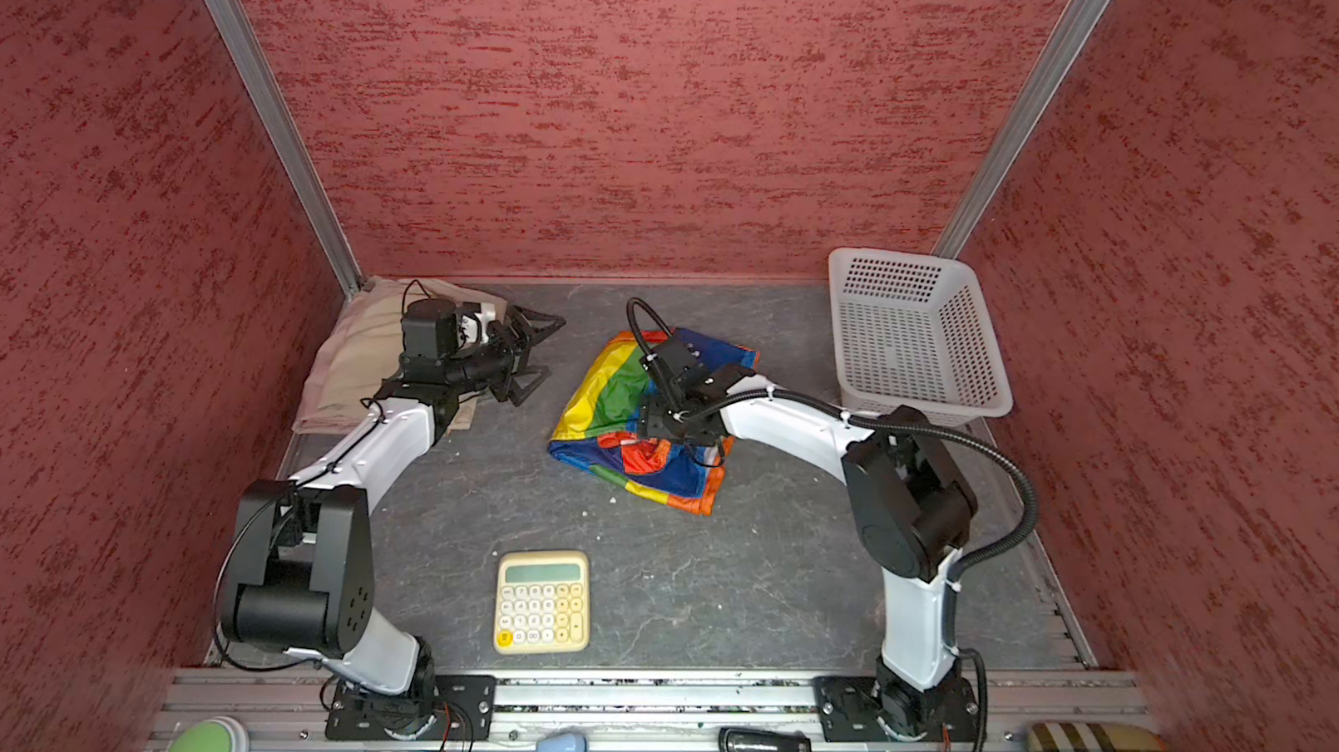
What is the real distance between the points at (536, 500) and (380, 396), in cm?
36.6
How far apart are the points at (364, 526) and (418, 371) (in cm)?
26.0
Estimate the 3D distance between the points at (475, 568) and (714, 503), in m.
0.37
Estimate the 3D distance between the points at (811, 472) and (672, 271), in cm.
50.6
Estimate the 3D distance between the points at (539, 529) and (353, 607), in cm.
45.7
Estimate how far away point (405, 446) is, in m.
0.60
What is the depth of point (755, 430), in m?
0.66
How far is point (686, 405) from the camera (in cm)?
71.5
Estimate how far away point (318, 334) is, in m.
1.12
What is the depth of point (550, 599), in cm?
81.9
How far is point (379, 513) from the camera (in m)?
0.92
